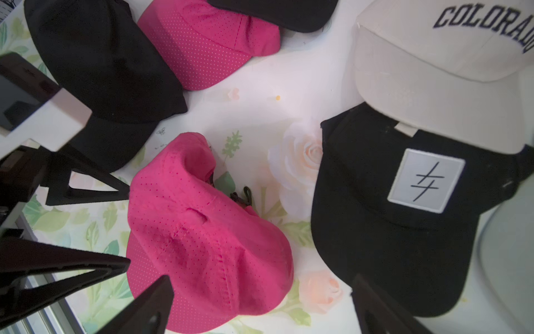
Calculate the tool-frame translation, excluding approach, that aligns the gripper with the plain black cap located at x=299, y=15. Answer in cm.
right 4.7 centimeters, up 15.4 centimeters
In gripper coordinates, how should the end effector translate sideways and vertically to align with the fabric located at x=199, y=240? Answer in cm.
left 5.4 centimeters, down 2.8 centimeters
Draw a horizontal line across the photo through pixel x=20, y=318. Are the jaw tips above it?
yes
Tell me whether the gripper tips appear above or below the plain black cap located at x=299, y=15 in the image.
below
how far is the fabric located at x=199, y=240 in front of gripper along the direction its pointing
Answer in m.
0.054 meters
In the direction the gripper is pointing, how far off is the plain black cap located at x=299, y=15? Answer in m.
0.249 meters
